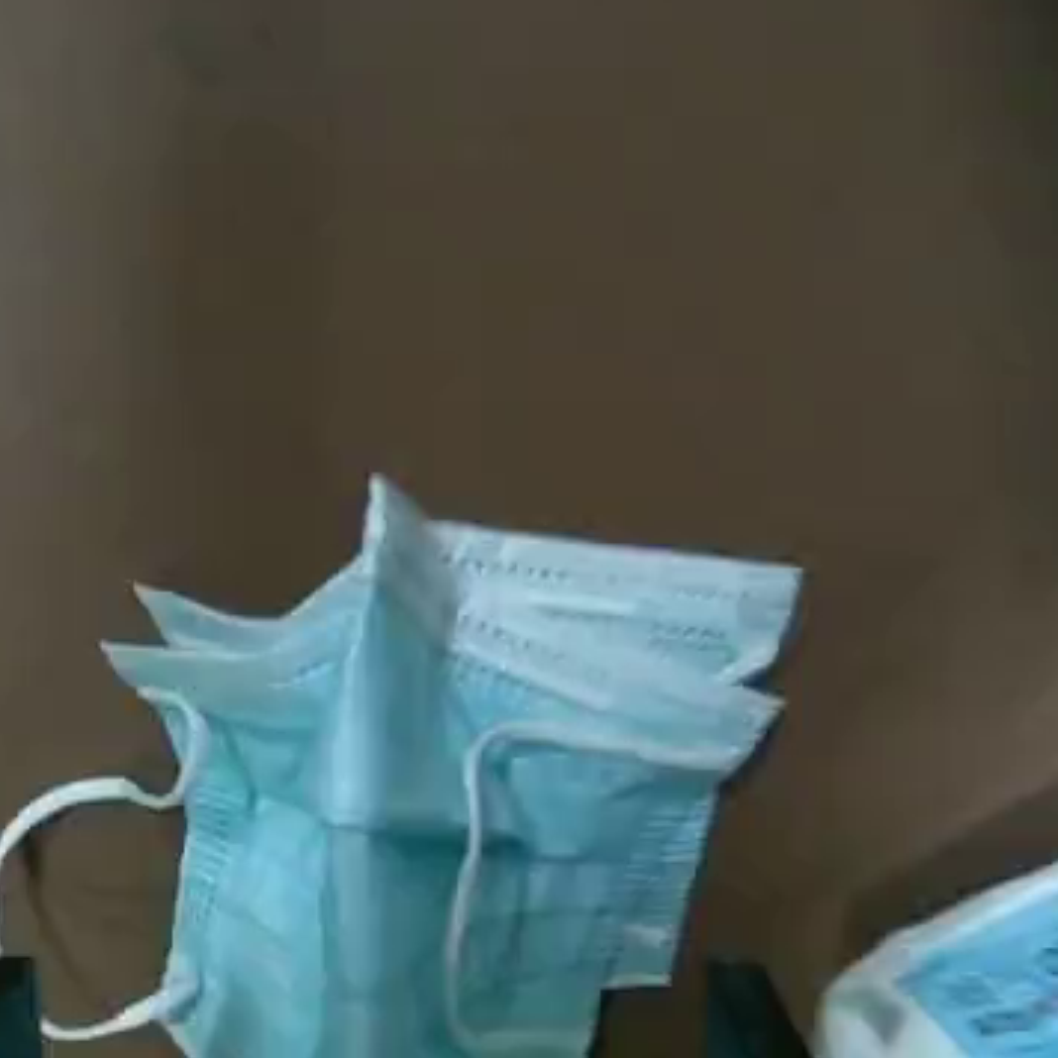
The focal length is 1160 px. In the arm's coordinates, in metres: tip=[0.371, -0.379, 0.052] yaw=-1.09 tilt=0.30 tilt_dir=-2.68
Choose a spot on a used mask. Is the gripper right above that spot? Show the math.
Used mask: pixel (426, 821)
Going straight down, the gripper lands at: (393, 821)
Error right in the picture ~ 0.004 m
Error up in the picture ~ -0.002 m
Picture right, in the arm's axes = (cos(yaw), sin(yaw)) = (cos(-1.09), sin(-1.09)) = (0.462, -0.887)
Picture up, in the arm's axes = (-sin(yaw), cos(yaw)) = (0.887, 0.462)
Move = error right * picture right + error up * picture up = 0.004 * (0.462, -0.887) + (-0.002) * (0.887, 0.462) = (0.000, -0.004) m
Goal = tip + move = (0.371, -0.379) + (0.000, -0.004) = (0.371, -0.383) m
Distance to move = sqrt(0.000**2 + (-0.004)**2) = 0.004 m
Lined up (within 0.02 m)? 0.004 < 0.02, so yes
